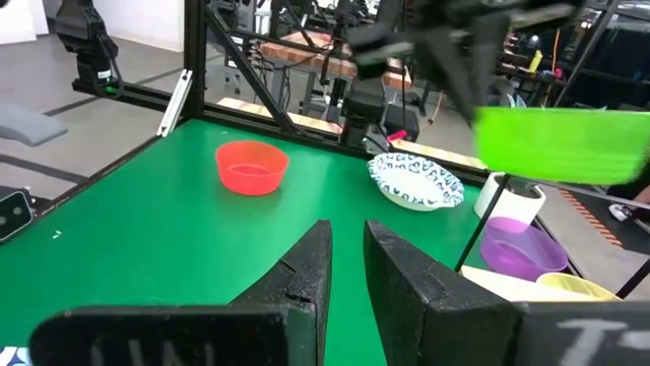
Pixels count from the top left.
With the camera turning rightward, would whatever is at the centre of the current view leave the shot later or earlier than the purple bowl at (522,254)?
Earlier
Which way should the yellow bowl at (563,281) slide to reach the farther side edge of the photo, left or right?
Left
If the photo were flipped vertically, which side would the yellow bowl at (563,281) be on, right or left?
Right
